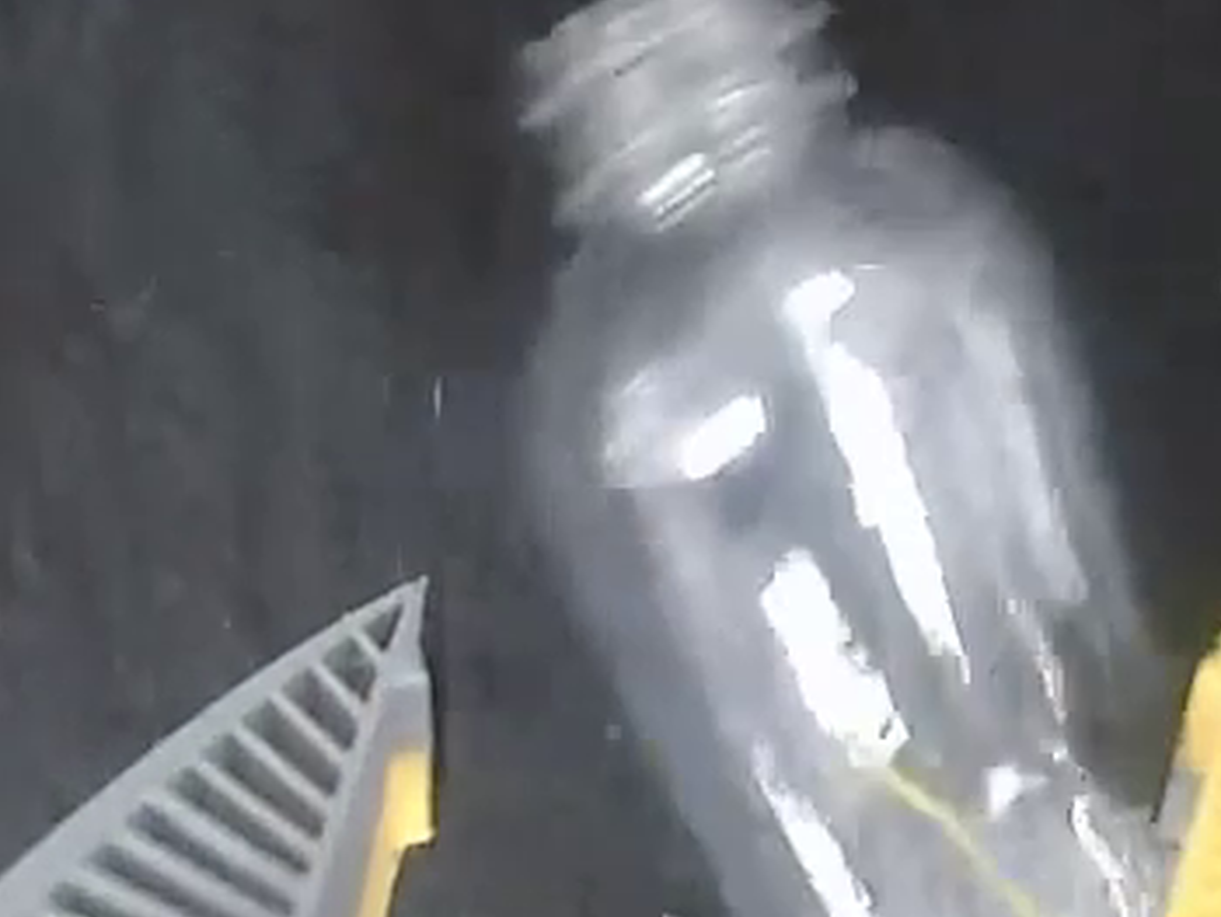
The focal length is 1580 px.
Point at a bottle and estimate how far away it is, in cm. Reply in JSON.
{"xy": [720, 336], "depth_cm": 13.9}
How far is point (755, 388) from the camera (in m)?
0.138
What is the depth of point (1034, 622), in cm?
14.3
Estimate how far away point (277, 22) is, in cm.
13.3
